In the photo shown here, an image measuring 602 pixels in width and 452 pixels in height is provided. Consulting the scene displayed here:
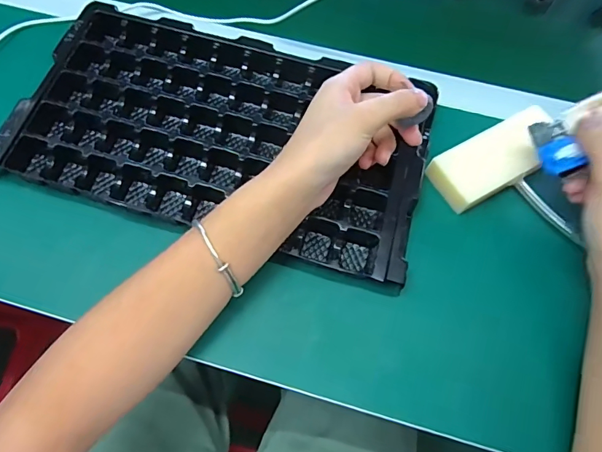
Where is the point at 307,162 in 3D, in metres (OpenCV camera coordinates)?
(0.004, -0.044, 0.300)

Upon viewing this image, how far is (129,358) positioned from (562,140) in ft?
1.149

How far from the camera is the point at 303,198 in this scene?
12.15 inches

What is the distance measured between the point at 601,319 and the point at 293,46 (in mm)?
338

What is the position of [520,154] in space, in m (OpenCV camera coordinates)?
(0.188, -0.063, 0.390)

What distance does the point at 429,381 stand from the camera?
358 mm

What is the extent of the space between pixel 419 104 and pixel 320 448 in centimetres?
35.8

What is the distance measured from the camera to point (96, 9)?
1.351 ft

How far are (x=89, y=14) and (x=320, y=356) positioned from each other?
392mm

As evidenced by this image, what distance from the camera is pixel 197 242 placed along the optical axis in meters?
0.294

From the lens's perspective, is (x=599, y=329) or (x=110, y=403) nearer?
(x=110, y=403)

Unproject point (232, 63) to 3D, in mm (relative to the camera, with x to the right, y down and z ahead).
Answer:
(-69, -162, 424)

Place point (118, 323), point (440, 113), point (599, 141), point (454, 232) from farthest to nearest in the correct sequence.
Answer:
point (440, 113) > point (454, 232) > point (599, 141) > point (118, 323)

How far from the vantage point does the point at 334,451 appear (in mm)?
465

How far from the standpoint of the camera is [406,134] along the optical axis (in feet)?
1.150

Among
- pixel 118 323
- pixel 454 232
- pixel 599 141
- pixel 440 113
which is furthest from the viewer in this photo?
pixel 440 113

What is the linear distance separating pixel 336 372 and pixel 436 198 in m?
0.176

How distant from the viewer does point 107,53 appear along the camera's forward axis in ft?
1.317

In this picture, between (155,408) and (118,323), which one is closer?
(118,323)

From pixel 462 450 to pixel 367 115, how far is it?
0.778 m

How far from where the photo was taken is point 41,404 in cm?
26.0

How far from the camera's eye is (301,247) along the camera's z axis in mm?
374
